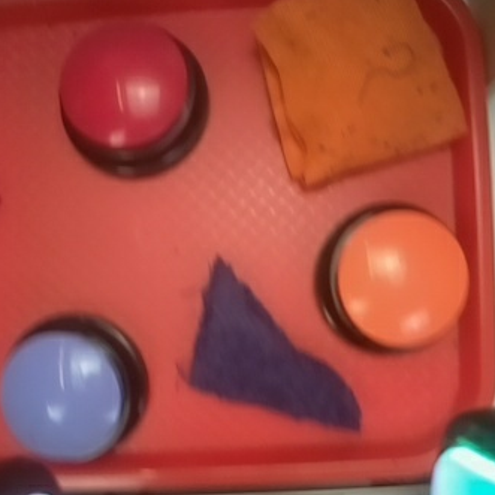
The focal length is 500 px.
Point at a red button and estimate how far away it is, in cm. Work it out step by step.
Position in the image: (124, 77)
Endpoints: (60, 89), (192, 89)
Apparent size = 192 − 60 = 132 px
Actual size ≈ 7.0 cm
Distance = focal length × actual size ÷ apparent size = 500 × 7.0 ÷ 132 = 26.5 cm
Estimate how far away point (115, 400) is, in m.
0.27
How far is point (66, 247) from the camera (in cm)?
29.3
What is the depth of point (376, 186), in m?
0.29
